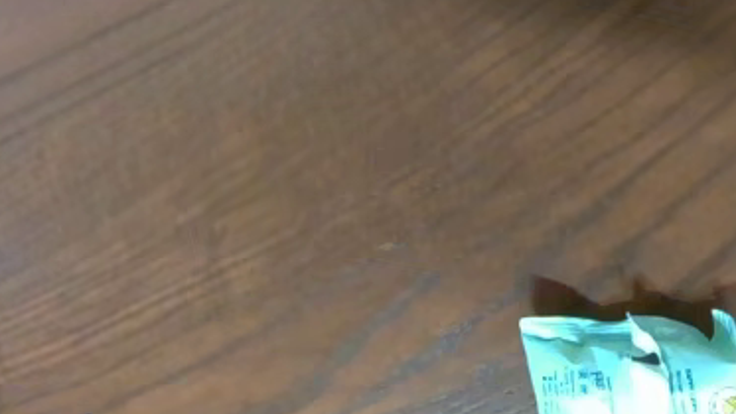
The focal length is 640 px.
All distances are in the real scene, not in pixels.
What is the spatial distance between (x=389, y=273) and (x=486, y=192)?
0.175 ft

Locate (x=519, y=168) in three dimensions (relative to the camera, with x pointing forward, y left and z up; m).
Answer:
(0.254, -0.062, 0.015)

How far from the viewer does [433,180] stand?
0.876 ft

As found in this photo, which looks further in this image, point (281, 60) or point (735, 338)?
point (281, 60)

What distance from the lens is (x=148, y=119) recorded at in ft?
1.05

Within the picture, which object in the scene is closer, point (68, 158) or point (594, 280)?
point (594, 280)

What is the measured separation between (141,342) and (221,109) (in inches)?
4.61

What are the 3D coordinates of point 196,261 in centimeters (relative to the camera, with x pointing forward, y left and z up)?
(30.6, 7.9, -2.5)

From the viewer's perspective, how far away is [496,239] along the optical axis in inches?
10.06

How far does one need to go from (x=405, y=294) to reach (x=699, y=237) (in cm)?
11.8

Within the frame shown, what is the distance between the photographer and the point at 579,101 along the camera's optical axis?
0.25 metres

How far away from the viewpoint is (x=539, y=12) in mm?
255

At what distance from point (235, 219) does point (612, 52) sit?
0.584 ft

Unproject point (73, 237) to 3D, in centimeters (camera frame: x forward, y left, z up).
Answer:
(33.4, 14.5, -1.6)

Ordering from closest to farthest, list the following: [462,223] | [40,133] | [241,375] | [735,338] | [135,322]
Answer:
[735,338] < [462,223] < [241,375] < [135,322] < [40,133]

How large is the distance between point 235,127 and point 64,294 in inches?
4.91

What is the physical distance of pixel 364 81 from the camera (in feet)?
0.92

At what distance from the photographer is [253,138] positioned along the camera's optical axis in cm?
30.0

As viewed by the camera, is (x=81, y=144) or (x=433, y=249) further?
(x=81, y=144)

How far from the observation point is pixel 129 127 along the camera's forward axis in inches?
12.81

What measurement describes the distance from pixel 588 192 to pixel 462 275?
0.06 m

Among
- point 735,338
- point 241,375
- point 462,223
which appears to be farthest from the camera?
point 241,375

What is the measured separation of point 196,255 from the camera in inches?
12.07
